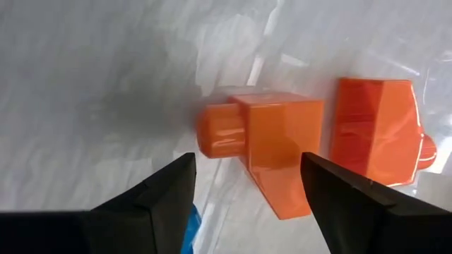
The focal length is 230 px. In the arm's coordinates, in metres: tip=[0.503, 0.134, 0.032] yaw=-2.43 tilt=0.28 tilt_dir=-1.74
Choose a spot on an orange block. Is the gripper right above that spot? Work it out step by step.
Orange block: at (272, 144)
Going straight down, the gripper lands at: (248, 165)
Gap right in the image ≈ 0.011 m
Gap up in the image ≈ 0.011 m
Image right, in the arm's axes = (cos(yaw), sin(yaw)) = (cos(-2.43), sin(-2.43)) = (-0.757, -0.653)
Image up, in the arm's axes = (-sin(yaw), cos(yaw)) = (0.653, -0.757)
Move = gap right × image right + gap up × image up = 0.011 × (-0.757, -0.653) + 0.011 × (0.653, -0.757) = (-0.001, -0.016) m
Target = tip + move = (0.503, 0.134) + (-0.001, -0.016) = (0.502, 0.118) m
Distance to move = √((-0.001)² + (-0.016)²) = 0.016 m
Lined up (within 0.02 m)? 0.016 < 0.02, so yes
